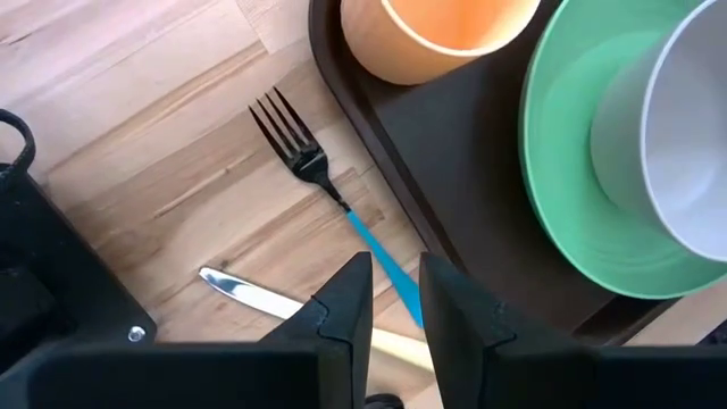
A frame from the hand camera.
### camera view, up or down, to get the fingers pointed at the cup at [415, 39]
Move up in the image.

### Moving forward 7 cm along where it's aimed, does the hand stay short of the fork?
yep

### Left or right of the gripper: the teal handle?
Should be right.

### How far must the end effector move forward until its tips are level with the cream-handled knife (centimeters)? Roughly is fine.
12 cm forward.

